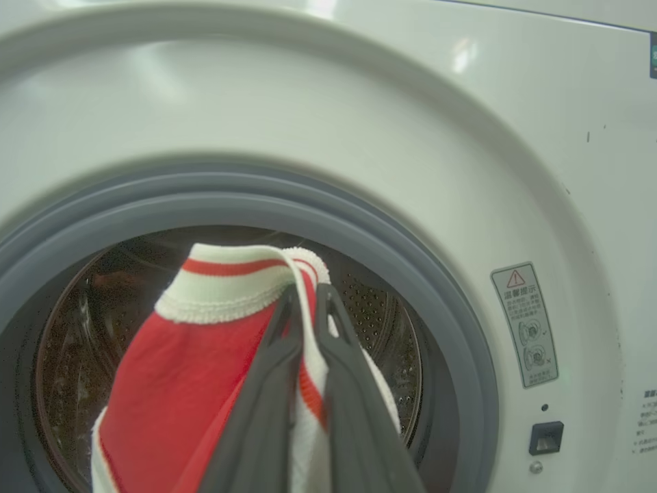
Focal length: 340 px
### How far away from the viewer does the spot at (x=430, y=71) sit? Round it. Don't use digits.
seven inches

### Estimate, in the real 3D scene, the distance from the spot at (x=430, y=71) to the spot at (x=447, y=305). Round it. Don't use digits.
five inches

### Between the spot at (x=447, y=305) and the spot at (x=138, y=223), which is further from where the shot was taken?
the spot at (x=447, y=305)

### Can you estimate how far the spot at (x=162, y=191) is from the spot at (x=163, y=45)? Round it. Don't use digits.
three inches

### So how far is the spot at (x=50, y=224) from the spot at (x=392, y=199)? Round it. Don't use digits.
seven inches

